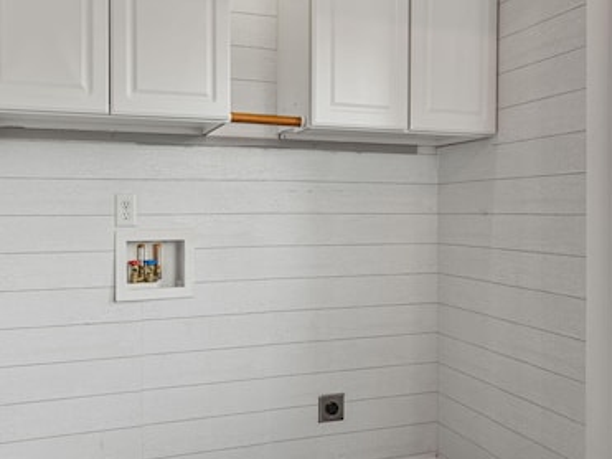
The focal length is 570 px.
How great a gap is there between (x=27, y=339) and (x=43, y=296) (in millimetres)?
159

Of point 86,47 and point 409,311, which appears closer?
point 86,47

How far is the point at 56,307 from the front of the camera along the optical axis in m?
1.96

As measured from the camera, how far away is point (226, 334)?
2253 mm

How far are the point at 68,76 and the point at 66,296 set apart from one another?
80cm

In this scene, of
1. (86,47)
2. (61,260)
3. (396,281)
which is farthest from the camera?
(396,281)

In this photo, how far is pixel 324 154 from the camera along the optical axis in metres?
2.38

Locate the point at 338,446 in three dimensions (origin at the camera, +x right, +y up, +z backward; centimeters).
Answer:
(13, -90, -246)

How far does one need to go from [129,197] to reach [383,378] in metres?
1.32

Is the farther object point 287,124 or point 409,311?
point 409,311

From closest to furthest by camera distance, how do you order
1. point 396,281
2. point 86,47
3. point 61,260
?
point 86,47
point 61,260
point 396,281

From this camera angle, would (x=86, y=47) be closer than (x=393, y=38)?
Yes

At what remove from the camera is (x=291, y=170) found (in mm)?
2333

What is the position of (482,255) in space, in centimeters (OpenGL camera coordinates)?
(68, -10, -238)

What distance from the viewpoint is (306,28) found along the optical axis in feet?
6.70

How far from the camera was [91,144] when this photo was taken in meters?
1.98

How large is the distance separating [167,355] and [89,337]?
0.30 meters

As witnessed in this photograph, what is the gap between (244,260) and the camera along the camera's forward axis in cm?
227

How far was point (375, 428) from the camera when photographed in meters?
2.53

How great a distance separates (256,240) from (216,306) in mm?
305

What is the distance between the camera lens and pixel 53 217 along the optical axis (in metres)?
1.94

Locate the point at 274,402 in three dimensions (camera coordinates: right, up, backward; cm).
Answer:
(-13, -69, -234)

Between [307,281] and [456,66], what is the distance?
1.00m
